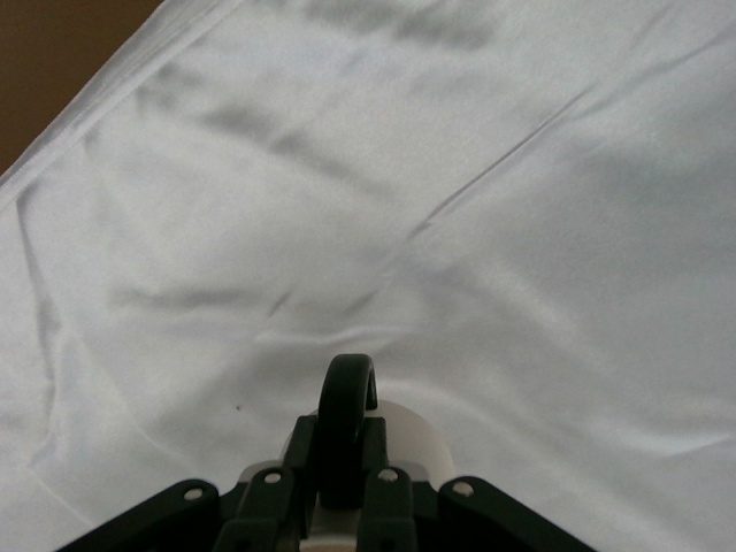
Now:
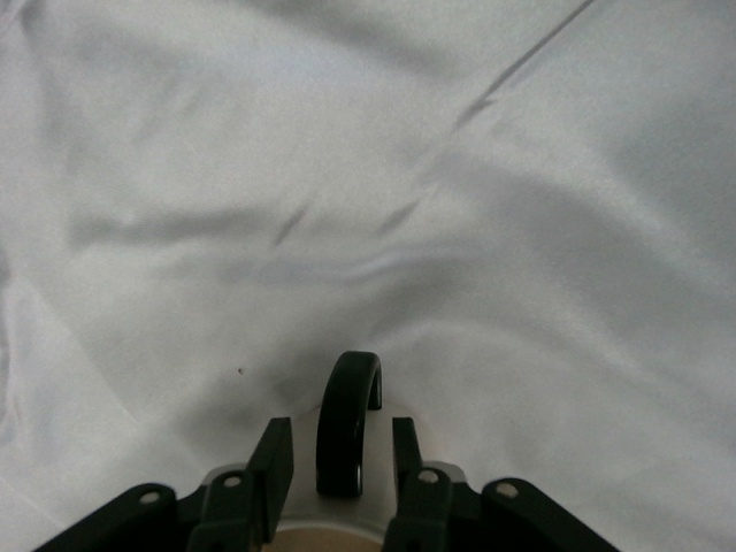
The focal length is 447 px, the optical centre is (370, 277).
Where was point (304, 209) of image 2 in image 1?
[290, 291]
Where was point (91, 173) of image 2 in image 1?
[128, 253]
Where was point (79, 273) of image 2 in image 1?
[115, 327]
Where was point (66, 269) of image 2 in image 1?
[104, 323]
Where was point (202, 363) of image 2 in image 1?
[209, 401]
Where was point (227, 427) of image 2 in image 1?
[226, 451]
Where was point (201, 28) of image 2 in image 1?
[217, 156]
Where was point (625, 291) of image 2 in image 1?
[532, 365]
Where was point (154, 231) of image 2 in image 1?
[175, 300]
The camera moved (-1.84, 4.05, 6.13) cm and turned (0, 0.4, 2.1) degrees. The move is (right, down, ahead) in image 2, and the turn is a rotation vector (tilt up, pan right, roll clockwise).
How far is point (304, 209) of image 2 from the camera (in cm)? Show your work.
In image 1: (290, 291)
Lens distortion: small
Without the rotation = (290, 291) rotated by (0, -0.4, -2.1) degrees = (287, 294)
Shift in y = 294 - 209 = 85 px
Pixels from centre = 294 - 277 = 17 px
Depth = (focal length * move down - pixels from centre * move ahead) / shift = (447 * 4.05 - 17 * 6.13) / 85 = (1810.35 - 104.21) / 85 = 1706.14 / 85 = 20.1 cm
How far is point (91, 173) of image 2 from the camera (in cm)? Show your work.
In image 1: (128, 253)
Lens distortion: small
Without the rotation = (128, 253) rotated by (0, -0.4, -2.1) degrees = (123, 262)
Shift in y = 262 - 173 = 89 px
Pixels from centre = 262 - 277 = -15 px
Depth = (focal length * move down - pixels from centre * move ahead) / shift = (447 * 4.05 - (-15) * 6.13) / 89 = (1810.35 - (-91.95)) / 89 = 1902.3 / 89 = 21.4 cm
